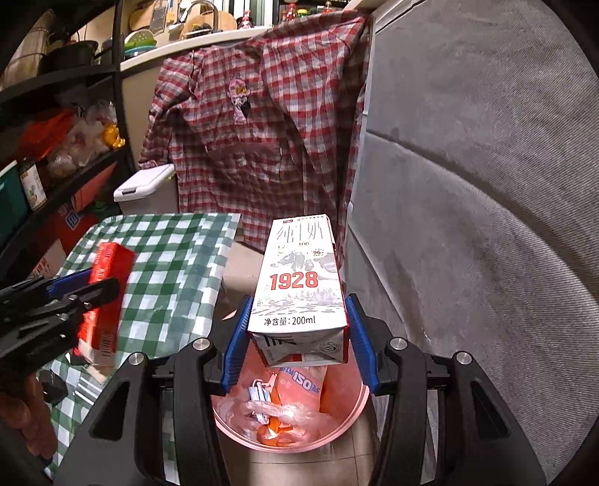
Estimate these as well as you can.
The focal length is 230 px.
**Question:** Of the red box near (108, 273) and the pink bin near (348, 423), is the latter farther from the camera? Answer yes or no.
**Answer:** yes

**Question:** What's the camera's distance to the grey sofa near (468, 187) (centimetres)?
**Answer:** ~14.3 cm

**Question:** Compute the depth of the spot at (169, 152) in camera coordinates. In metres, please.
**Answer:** ~0.729 m

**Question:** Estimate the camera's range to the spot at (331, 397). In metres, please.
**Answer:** ~0.370 m

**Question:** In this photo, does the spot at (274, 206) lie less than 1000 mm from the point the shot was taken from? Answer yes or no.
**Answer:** yes

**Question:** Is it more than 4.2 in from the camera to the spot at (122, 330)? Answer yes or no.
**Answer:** yes

